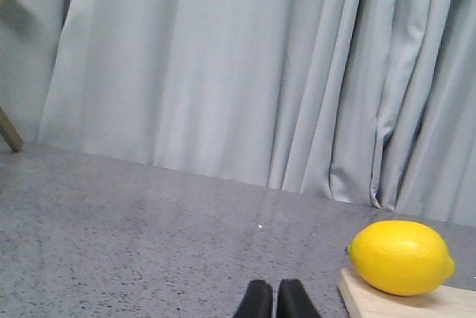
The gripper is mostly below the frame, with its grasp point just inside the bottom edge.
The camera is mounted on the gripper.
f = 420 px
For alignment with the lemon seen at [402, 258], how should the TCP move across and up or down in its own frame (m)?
You'd move 0.110 m right and 0.108 m down.
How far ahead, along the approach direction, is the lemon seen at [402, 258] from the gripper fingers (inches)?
About 8.5 in along the axis.
